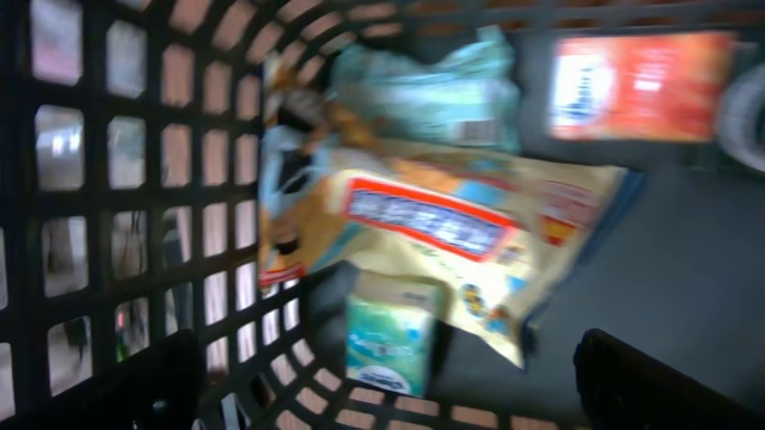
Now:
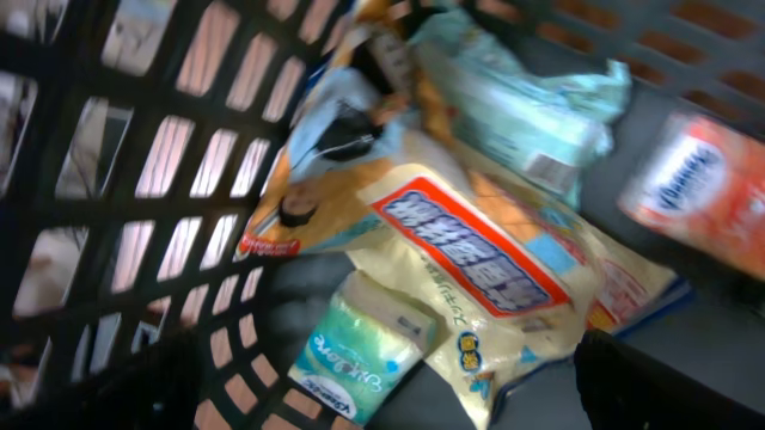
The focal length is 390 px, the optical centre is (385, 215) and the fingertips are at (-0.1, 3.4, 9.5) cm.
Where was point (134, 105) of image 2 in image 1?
[141, 209]
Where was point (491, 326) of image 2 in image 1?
[479, 271]
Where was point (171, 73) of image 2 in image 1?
[156, 179]
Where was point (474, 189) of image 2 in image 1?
[395, 170]
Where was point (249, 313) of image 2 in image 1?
[300, 339]
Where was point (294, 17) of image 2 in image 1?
[229, 108]
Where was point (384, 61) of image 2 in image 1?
[298, 110]
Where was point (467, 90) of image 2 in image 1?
[381, 99]
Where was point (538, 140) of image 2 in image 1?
[450, 112]
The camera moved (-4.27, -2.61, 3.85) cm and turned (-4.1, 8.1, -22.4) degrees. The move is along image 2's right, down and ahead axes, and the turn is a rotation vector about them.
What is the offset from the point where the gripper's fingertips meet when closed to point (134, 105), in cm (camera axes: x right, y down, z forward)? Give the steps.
Same point in image 1: (141, 209)
Lens distortion: small
Corrected for the turn = (141, 209) rotated by (4.1, -8.1, 22.4) degrees = (84, 64)
Disparity in x = 84 - 134 = -50 px
Pixels from centre = 84 - 385 = -301 px
Depth = (focal length * move right - pixels from centre * move ahead) / disparity = (390 * (-4.27) - (-301) * 3.85) / (-50) = (-1665.3 - (-1158.85)) / (-50) = -506.45 / (-50) = 10.1 cm
Right of the camera = (x - centre x) * depth / focal length = (134 - 385) * 10.1 / 390 = -6.5 cm
Down from the camera = (y - centre y) * depth / focal length = (105 - 215) * 10.1 / 390 = -2.8 cm
From the fingertips = (right, down, depth) - fingertips = (-6.5, -2.8, 10.1) - (-0.1, 3.4, 9.5) = (-6.4, -6.2, 0.6) cm
Is that point where the fingertips would close? no
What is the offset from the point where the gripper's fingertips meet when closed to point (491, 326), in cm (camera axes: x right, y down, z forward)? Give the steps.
Same point in image 1: (479, 271)
Lens distortion: small
Corrected for the turn = (479, 271) rotated by (4.1, -8.1, 22.4) degrees = (401, 263)
Disparity in x = 401 - 491 = -90 px
Pixels from centre = 401 - 385 = 16 px
Depth = (focal length * move right - pixels from centre * move ahead) / disparity = (390 * (-4.27) - 16 * 3.85) / (-90) = (-1665.3 - 61.6) / (-90) = -1726.9 / (-90) = 19.2 cm
Right of the camera = (x - centre x) * depth / focal length = (491 - 385) * 19.2 / 390 = 5.2 cm
Down from the camera = (y - centre y) * depth / focal length = (326 - 215) * 19.2 / 390 = 5.5 cm
From the fingertips = (right, down, depth) - fingertips = (5.2, 5.5, 19.2) - (-0.1, 3.4, 9.5) = (5.3, 2.1, 9.7) cm
Is that point where the fingertips would close? no
